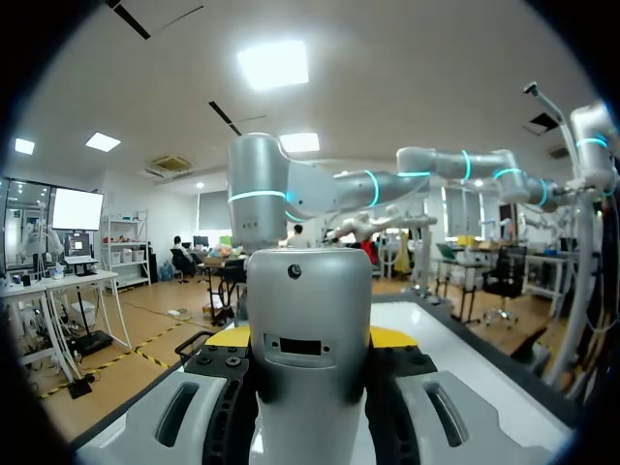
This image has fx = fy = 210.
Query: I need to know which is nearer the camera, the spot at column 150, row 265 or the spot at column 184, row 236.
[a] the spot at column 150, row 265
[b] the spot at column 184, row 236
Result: [a] the spot at column 150, row 265
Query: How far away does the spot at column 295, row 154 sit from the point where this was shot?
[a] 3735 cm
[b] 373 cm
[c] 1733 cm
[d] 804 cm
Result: [b] 373 cm
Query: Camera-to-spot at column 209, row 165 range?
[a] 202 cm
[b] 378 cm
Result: [b] 378 cm
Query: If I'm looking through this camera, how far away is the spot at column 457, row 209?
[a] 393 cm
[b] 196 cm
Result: [a] 393 cm
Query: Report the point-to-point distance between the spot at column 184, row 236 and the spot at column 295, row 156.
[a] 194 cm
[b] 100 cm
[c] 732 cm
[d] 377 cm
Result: [d] 377 cm
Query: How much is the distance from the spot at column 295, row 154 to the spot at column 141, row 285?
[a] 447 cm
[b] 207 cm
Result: [a] 447 cm
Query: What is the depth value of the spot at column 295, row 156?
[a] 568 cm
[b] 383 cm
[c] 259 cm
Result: [b] 383 cm
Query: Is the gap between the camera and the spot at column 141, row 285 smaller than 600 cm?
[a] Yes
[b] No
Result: [a] Yes
